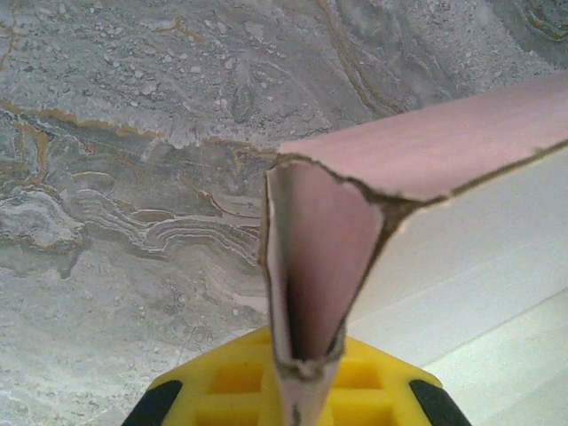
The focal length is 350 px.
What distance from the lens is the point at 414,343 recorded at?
0.139 meters

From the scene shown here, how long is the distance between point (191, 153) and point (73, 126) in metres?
0.049

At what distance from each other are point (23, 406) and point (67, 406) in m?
0.016

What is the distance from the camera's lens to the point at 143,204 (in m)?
0.151

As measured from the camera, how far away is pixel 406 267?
12.9cm

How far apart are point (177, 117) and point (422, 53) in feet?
0.445

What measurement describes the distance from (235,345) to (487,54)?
0.217 m

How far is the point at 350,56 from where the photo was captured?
0.585 ft

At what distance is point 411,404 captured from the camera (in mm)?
55

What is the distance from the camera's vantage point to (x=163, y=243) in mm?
154

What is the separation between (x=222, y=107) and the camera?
6.33 inches

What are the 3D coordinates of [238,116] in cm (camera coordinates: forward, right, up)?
(16.3, -2.3, 4.5)

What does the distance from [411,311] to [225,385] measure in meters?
0.089

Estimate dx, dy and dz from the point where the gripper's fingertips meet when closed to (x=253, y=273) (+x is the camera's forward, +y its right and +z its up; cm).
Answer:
(7.1, -1.8, 0.7)

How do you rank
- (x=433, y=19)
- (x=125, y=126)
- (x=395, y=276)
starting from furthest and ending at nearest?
1. (x=433, y=19)
2. (x=125, y=126)
3. (x=395, y=276)

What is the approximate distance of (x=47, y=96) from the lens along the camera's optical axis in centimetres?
14.2

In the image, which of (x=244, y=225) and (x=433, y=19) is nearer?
(x=244, y=225)

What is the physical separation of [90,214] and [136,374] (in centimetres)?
7.2

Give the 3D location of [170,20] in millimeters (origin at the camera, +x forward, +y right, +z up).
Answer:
(155, -53, 87)

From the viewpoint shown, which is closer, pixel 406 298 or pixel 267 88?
pixel 406 298

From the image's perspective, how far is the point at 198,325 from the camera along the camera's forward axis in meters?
0.157

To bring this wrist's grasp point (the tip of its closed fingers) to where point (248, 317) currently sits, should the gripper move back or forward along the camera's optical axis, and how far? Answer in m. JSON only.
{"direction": "forward", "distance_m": 0.070}

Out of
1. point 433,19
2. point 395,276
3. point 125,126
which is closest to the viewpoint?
point 395,276

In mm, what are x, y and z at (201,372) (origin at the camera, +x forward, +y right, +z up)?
(66, -17, -30)

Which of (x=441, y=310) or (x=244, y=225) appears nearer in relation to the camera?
(x=441, y=310)

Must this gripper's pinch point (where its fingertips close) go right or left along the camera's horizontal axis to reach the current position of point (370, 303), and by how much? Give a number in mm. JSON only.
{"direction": "right", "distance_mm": 29}

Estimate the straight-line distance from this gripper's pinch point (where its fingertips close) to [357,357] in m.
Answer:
0.026
